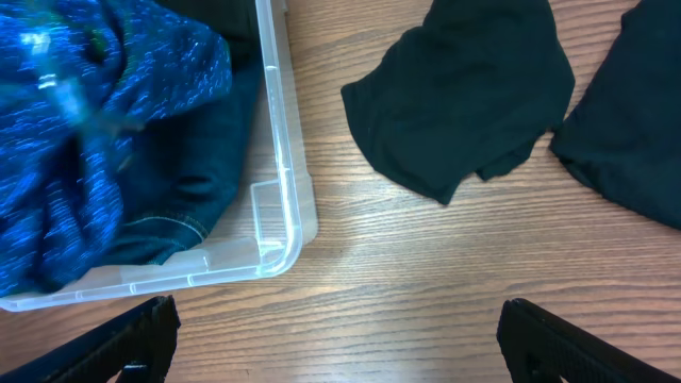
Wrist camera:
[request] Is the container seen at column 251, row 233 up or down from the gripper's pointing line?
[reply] Down.
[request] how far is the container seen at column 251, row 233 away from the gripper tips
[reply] Approximately 310 mm.
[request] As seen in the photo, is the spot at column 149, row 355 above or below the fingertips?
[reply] Below.
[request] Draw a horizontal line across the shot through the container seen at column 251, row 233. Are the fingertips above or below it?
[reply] Below.
